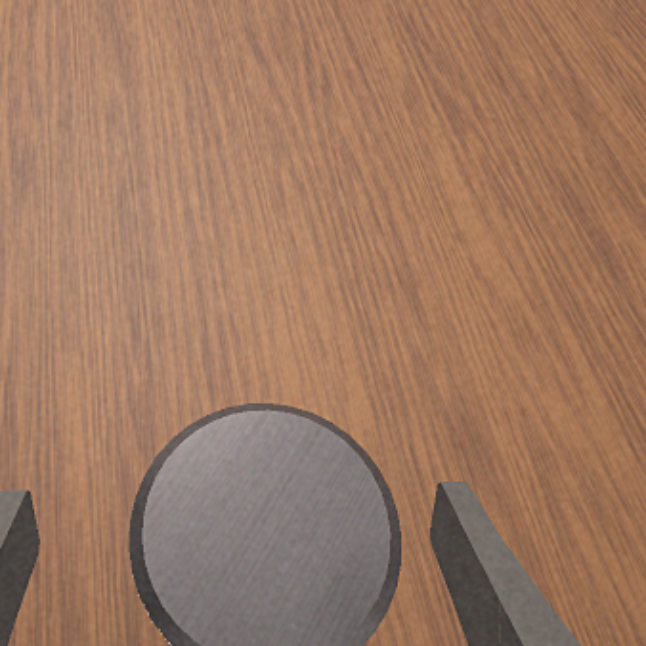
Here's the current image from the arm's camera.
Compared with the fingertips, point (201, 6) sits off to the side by 2.0 cm left.
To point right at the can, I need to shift 0.8 cm right and 3.3 cm down.
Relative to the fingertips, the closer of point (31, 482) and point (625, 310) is point (31, 482).
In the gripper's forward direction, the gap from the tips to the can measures 2.4 cm.
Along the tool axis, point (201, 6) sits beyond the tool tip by 42.5 cm.
